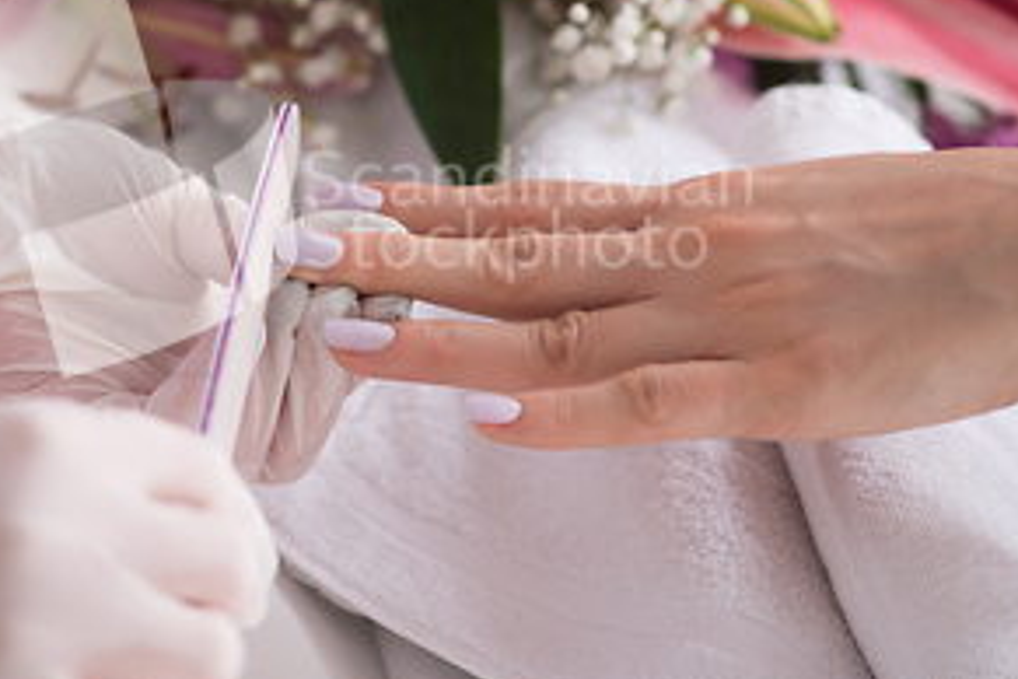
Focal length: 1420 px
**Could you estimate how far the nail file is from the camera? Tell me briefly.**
That's 13.6 inches.

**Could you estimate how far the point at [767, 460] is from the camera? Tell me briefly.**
That's 15.6 inches.

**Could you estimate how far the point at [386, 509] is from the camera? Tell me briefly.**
That's 15.9 inches.

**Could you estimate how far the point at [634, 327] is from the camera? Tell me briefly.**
That's 14.9 inches.

